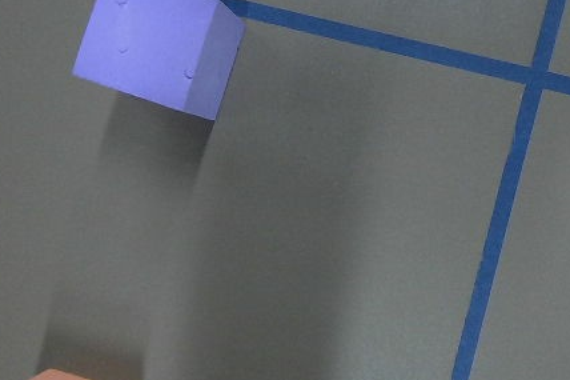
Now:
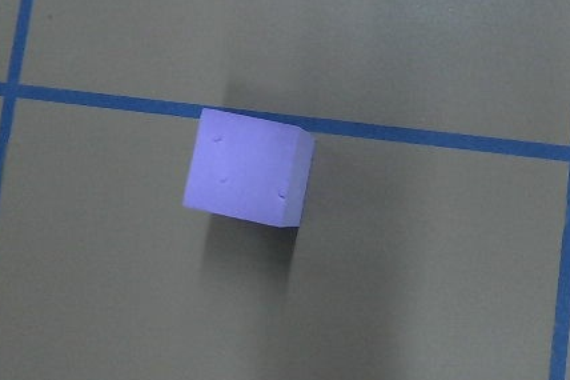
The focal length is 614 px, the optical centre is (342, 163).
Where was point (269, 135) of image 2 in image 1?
[182, 3]
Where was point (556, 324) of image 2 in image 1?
[483, 261]
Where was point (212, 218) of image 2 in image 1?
[116, 100]
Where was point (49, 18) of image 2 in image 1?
out of view
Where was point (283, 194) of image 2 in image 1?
[189, 73]
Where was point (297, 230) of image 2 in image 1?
[212, 124]
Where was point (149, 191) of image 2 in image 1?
[50, 62]
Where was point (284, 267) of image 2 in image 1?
[193, 165]
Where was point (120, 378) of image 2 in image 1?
out of view
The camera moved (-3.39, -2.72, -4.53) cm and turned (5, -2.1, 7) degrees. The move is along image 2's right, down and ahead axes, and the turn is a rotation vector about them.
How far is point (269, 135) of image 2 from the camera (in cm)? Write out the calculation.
Match in image 1: (182, 3)
Lens distortion: small
With the camera's turn undone = (182, 3) rotated by (-5, 2.1, -7) degrees = (194, 79)
Disparity in x = 194 - 269 = -75 px
Pixels from centre = 194 - 342 = -148 px
Depth = (focal length × move right - pixels from centre × move ahead) / disparity = (614 × (-3.39) - (-148) × (-4.53)) / (-75) = (-2081.46 - 670.44) / (-75) = -2751.9 / (-75) = 36.7 cm
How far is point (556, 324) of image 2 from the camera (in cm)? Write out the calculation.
Match in image 1: (483, 261)
Lens distortion: small
With the camera's turn undone = (483, 261) rotated by (-5, 2.1, -7) degrees = (524, 298)
Disparity in x = 524 - 556 = -32 px
Pixels from centre = 524 - 342 = 182 px
Depth = (focal length × move right - pixels from centre × move ahead) / disparity = (614 × (-3.39) - 182 × (-4.53)) / (-32) = (-2081.46 - (-824.46)) / (-32) = -1257 / (-32) = 39.3 cm
